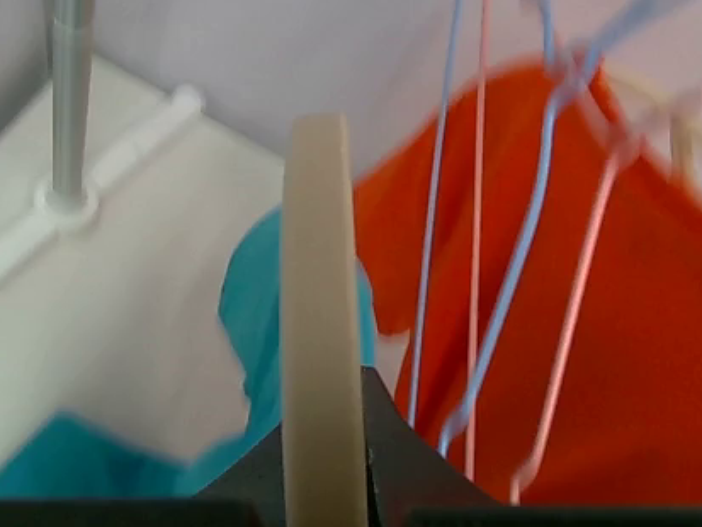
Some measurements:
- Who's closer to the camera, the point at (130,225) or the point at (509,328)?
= point at (509,328)
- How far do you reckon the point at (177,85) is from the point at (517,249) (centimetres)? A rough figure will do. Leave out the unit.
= 47
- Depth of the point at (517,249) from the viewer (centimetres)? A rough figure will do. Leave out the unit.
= 37
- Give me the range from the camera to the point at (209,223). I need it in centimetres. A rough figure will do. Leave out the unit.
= 67
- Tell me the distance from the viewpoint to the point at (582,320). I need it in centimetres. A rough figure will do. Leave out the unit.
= 33
